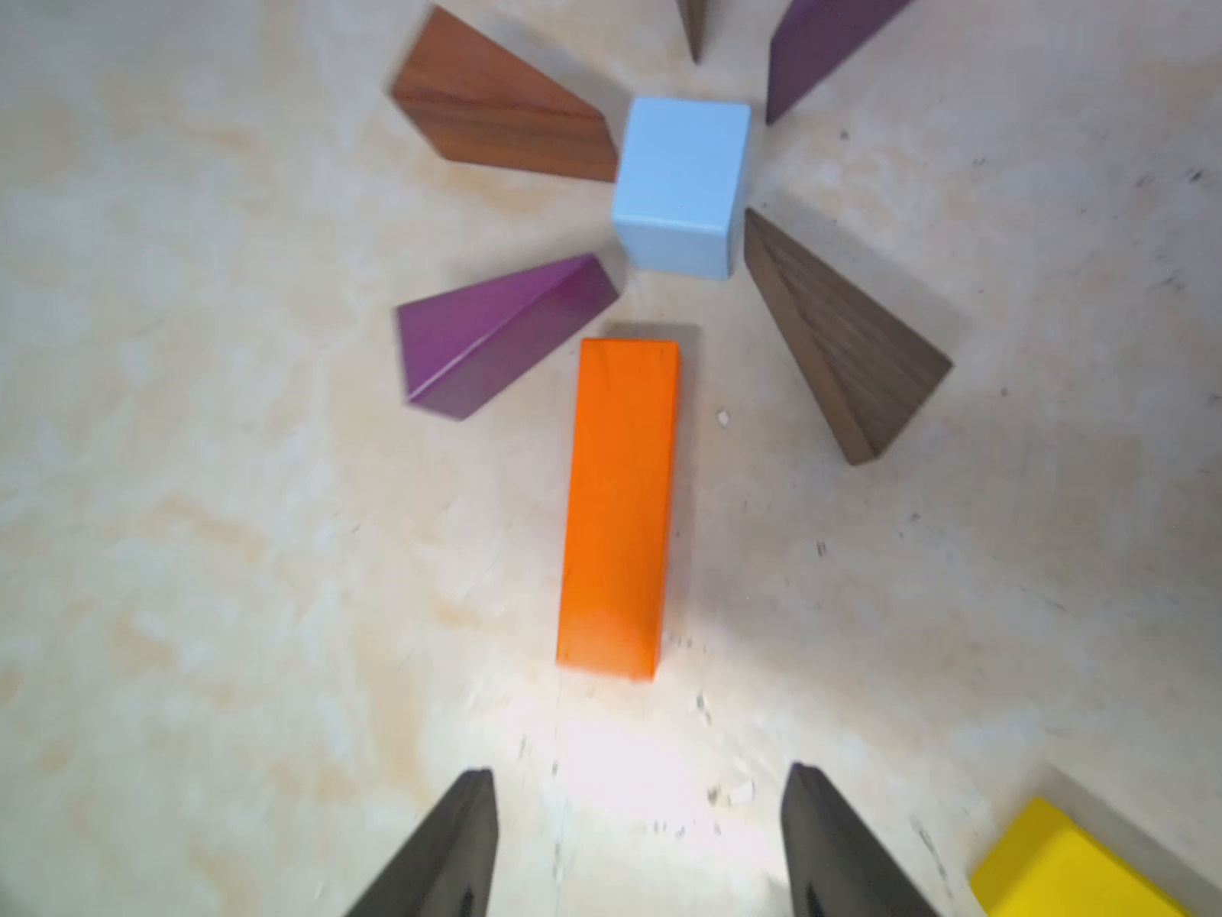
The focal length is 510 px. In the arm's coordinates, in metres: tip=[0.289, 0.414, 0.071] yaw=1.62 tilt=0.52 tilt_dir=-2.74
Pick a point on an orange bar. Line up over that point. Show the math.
Orange bar: pixel (619, 508)
Where the gripper would land: (684, 678)
Offset right in the image ≈ -0.016 m
Offset up in the image ≈ 0.046 m
Image right, in the arm's axes = (cos(yaw), sin(yaw)) = (cos(1.62), sin(1.62)) = (-0.049, 0.999)
Image up, in the arm's axes = (-sin(yaw), cos(yaw)) = (-0.999, -0.049)
Move = offset right × image right + offset up × image up = -0.016 × (-0.049, 0.999) + 0.046 × (-0.999, -0.049) = (-0.045, -0.018) m
Goal = tip + move = (0.289, 0.414) + (-0.045, -0.018) = (0.244, 0.396) m
Length of the move = √((-0.045)² + (-0.018)²) = 0.048 m
Lined up before the move (within 0.02 m)? 0.048 ≥ 0.02, so no
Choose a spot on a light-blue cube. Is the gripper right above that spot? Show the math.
Light-blue cube: pixel (678, 186)
Where the gripper would land: (684, 678)
Offset right in the image ≈ 0.001 m
Offset up in the image ≈ 0.118 m
Image right, in the arm's axes = (cos(yaw), sin(yaw)) = (cos(1.62), sin(1.62)) = (-0.049, 0.999)
Image up, in the arm's axes = (-sin(yaw), cos(yaw)) = (-0.999, -0.049)
Move = offset right × image right + offset up × image up = 0.001 × (-0.049, 0.999) + 0.118 × (-0.999, -0.049) = (-0.118, -0.005) m
Goal = tip + move = (0.289, 0.414) + (-0.118, -0.005) = (0.171, 0.409) m
Length of the move = √((-0.118)² + (-0.005)²) = 0.118 m
Lined up (within 0.02 m)? 0.118 ≥ 0.02, so no
